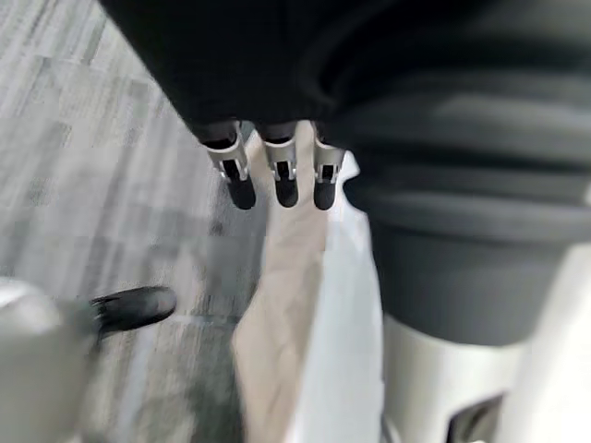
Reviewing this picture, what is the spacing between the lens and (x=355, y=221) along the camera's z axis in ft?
0.70

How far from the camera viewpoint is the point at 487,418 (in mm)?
77

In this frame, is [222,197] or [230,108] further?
[222,197]

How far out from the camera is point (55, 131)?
55.6 centimetres

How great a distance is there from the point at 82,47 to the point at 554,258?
87.3cm

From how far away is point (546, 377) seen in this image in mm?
150

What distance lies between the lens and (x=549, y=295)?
6.4cm

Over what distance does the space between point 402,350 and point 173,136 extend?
680 mm

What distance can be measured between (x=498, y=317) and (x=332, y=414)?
17.0 cm

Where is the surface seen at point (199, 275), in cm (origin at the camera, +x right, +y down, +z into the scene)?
(-21.1, 9.2, 56.7)

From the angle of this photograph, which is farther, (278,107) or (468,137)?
(278,107)

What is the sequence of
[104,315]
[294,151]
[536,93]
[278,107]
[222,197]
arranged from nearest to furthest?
[536,93] < [278,107] < [294,151] < [104,315] < [222,197]

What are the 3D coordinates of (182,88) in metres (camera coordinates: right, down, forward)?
(-0.031, -0.036, 0.071)

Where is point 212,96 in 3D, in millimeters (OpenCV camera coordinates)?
(-23, -35, 72)

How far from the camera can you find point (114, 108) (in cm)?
60.1

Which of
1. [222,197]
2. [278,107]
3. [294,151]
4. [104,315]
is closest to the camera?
[278,107]

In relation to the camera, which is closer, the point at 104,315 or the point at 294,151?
the point at 294,151

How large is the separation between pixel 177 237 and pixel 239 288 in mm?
165

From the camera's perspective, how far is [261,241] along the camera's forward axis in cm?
62.5

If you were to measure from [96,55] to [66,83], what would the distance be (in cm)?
9.4

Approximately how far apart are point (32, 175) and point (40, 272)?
0.19 meters

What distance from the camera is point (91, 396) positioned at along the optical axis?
1.536ft

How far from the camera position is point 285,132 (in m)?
0.13
